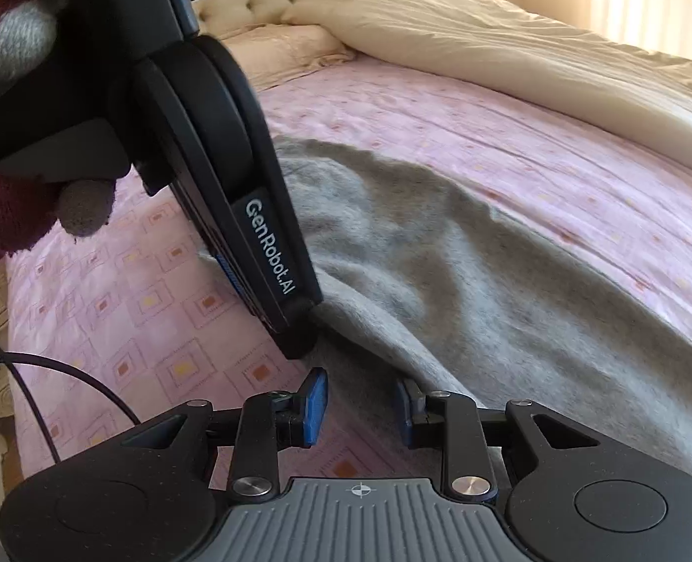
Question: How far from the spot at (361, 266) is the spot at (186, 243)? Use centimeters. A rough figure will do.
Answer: around 16 centimeters

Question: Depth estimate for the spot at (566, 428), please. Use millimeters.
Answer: around 71 millimeters

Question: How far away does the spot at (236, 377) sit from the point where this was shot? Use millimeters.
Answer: around 210 millimeters

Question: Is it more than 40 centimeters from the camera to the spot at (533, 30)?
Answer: yep

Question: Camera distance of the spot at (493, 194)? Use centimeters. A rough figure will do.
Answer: around 34 centimeters

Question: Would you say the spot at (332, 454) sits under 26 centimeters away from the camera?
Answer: yep

